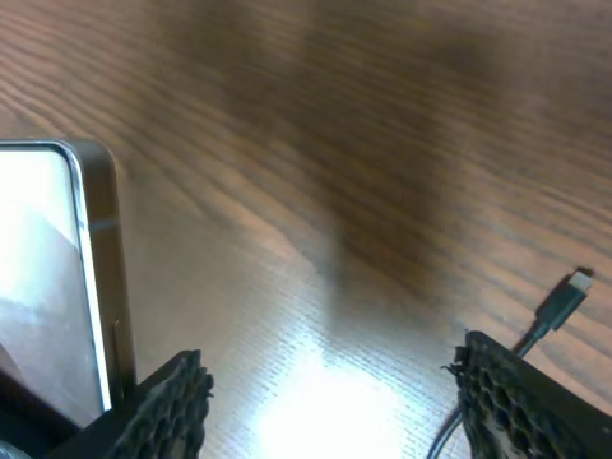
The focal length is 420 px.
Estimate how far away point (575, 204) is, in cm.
19.7
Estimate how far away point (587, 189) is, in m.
0.196
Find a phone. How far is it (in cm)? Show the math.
Pixel: (17, 259)
Edge pixels: (23, 140), (23, 384)
Size in pixels = 384 - 140 = 244 px
True size ≈ 4.8 cm
Distance = focal length · true size / size in pixels = 420 · 4.8 / 244 = 8.3 cm
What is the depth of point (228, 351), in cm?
26.6
